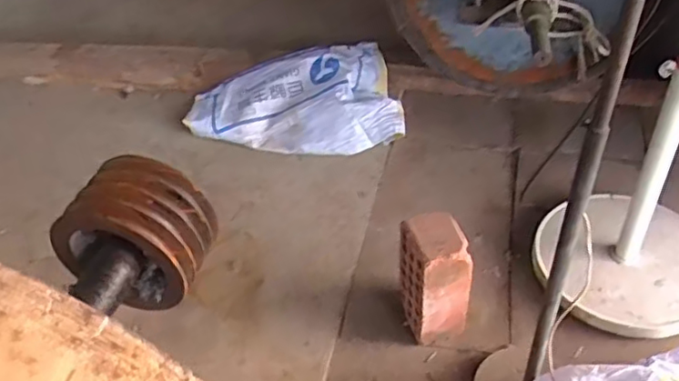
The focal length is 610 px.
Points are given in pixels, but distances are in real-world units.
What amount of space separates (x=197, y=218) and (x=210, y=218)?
2.4 centimetres

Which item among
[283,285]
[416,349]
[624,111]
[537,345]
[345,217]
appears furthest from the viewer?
[624,111]

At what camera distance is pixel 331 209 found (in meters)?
1.329

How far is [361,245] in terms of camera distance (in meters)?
1.223

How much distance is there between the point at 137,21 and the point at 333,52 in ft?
2.389

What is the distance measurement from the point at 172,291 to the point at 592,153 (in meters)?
0.498

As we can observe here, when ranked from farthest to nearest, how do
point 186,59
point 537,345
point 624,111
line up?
point 186,59 > point 624,111 > point 537,345

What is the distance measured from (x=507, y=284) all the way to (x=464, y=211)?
176 mm

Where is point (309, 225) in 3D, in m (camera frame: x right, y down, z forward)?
(-0.064, 0.075, 1.297)

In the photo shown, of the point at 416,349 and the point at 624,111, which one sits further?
the point at 624,111

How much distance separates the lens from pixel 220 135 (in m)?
1.446

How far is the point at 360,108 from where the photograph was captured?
4.404ft

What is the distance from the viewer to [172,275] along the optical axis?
714 mm

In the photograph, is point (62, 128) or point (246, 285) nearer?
point (246, 285)

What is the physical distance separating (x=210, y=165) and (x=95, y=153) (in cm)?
31.3

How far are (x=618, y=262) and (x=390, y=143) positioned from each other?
0.557m

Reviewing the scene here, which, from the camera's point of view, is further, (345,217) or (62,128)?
(62,128)

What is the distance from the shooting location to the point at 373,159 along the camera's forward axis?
141.6 centimetres

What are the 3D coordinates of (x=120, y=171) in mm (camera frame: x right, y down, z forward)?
(-262, -23, 735)

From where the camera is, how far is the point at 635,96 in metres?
1.380

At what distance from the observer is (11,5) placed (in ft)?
6.774

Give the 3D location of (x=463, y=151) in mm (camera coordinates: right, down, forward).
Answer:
(295, -93, 1462)

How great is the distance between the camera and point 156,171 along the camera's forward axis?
29.30 inches
